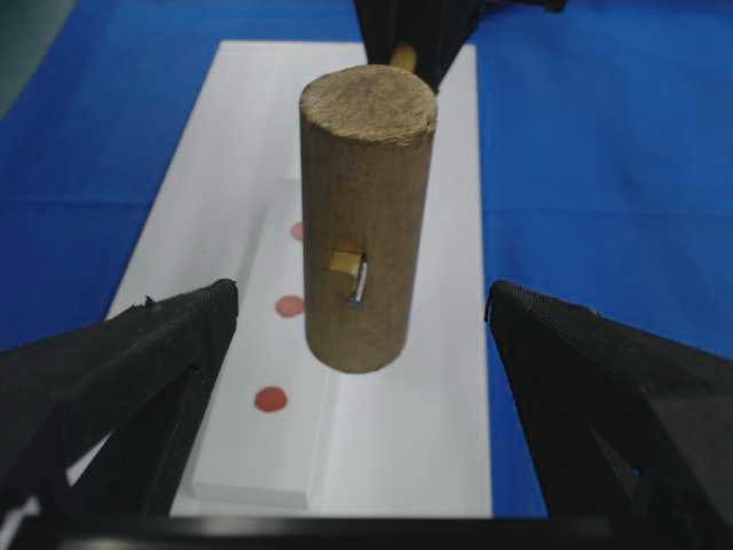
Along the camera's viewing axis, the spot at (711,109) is 581 millimeters out.
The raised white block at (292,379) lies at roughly 388 millimeters from the camera.
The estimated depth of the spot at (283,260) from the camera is 447 millimeters.
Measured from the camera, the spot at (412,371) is 414 millimeters away.
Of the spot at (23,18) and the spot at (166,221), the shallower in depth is the spot at (166,221).
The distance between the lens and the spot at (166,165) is 553 millimeters.
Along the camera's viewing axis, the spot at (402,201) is 226 millimeters out.
